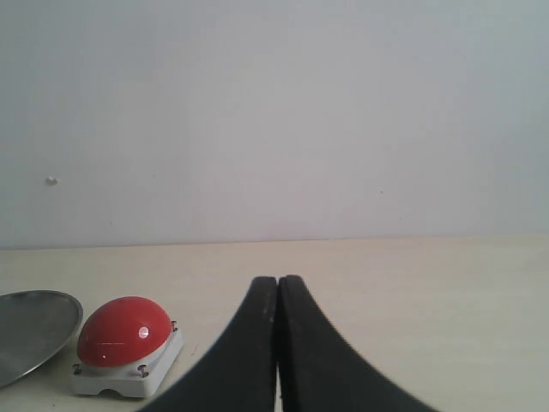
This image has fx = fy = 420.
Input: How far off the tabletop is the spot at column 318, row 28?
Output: Its height is 32.7 cm.
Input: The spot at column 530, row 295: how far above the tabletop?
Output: It's 0.0 cm up.
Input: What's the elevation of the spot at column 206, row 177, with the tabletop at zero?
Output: It's 11.6 cm up.
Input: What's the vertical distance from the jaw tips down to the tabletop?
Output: The tips are 23.2 cm up.
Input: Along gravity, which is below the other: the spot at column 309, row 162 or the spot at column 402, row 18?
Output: It's the spot at column 309, row 162.
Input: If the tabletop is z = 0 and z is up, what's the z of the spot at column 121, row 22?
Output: It's 35.4 cm up.
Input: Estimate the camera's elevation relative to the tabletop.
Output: It's 30.1 cm up.
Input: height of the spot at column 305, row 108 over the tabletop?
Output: Its height is 21.7 cm.
